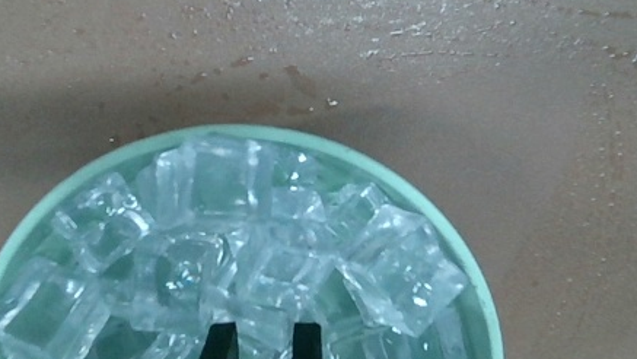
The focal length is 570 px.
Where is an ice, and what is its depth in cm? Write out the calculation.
Pixel: (45, 323)
Edges: (7, 293), (91, 342)
Size in pixels = sqrt((91 - 7)**2 + (342 - 293)**2) = 97 px
True size ~ 2.6 cm
Depth = focal length * true size / size in pixels = 570 * 2.6 / 97 = 15.3 cm
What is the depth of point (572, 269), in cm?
19.5
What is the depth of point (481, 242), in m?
0.193
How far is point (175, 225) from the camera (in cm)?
14.9
